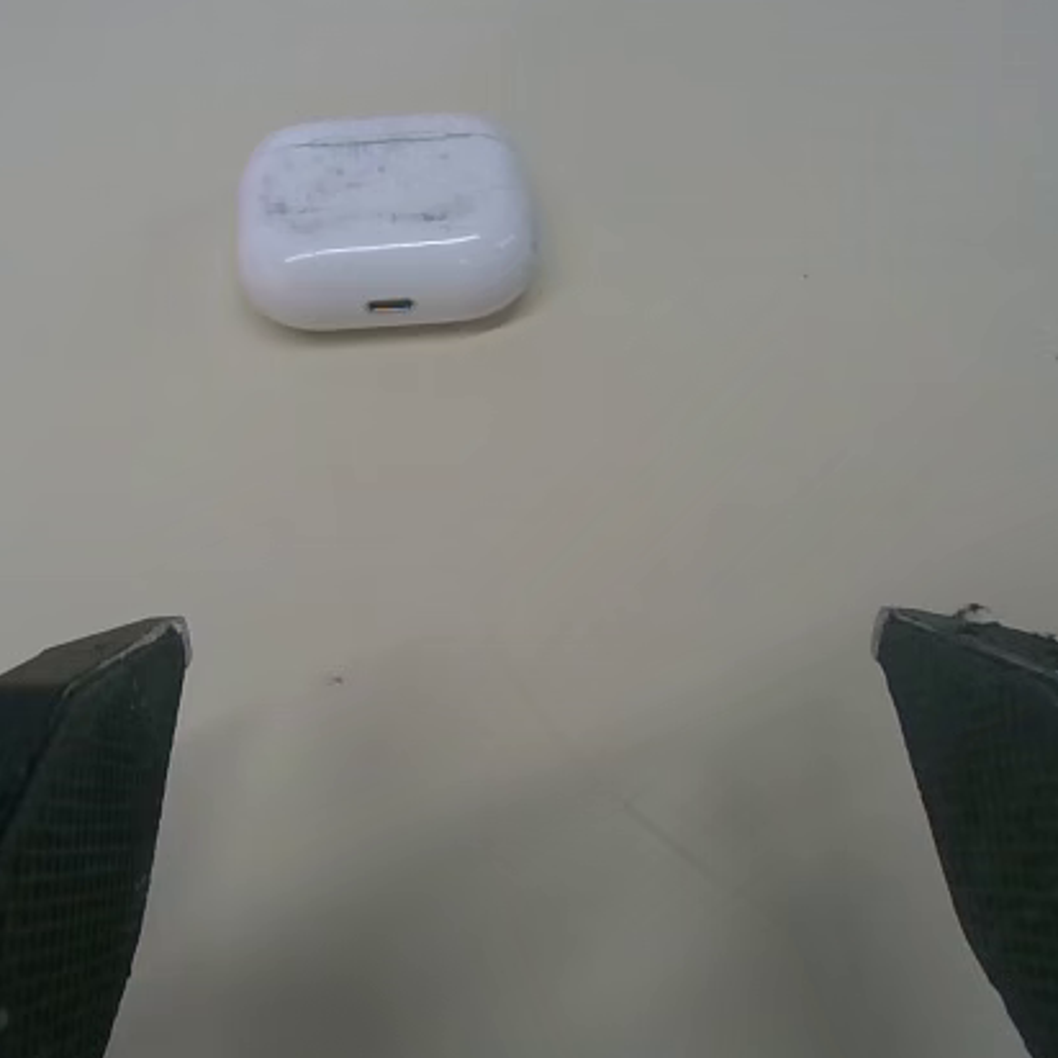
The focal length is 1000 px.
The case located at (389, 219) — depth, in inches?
Close to 6.4in.
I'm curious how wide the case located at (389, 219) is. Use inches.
1.9in, roughly.
